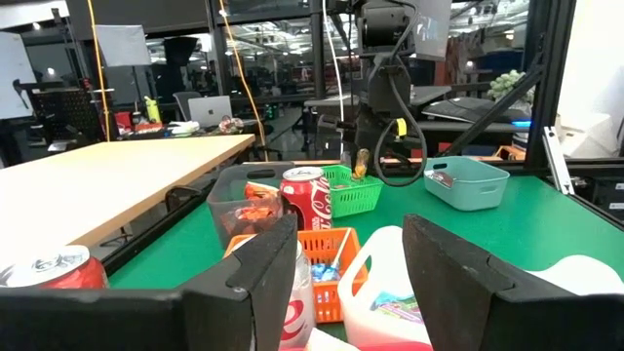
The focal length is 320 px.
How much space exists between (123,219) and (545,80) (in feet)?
2.853

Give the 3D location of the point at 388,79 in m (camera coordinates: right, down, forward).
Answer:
(0.101, -0.136, 0.430)

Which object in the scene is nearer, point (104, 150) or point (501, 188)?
point (501, 188)

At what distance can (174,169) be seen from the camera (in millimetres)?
871

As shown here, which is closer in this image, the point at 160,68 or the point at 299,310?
the point at 299,310

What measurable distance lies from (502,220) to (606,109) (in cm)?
326.1

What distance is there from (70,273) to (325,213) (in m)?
0.261

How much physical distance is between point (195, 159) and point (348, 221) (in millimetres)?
621

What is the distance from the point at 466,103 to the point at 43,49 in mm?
3587

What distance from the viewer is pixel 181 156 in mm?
1016

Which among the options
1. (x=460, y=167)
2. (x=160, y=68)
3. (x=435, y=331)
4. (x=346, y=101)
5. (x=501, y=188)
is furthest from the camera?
(x=160, y=68)

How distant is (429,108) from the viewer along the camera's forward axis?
1095mm

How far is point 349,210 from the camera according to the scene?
21.02 inches

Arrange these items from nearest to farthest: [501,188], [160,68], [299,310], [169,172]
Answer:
1. [299,310]
2. [501,188]
3. [169,172]
4. [160,68]

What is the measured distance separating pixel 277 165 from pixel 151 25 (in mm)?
3279

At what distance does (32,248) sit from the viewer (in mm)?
479

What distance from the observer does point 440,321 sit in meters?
0.079

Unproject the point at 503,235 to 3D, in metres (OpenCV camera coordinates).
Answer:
(0.279, 0.084, 0.463)

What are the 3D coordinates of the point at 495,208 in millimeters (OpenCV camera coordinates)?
(317, 52, 550)

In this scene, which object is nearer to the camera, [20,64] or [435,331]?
[435,331]

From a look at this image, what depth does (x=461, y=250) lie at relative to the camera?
77 mm

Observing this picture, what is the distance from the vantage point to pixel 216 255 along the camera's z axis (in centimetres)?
46.4

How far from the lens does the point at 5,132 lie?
3.211 m
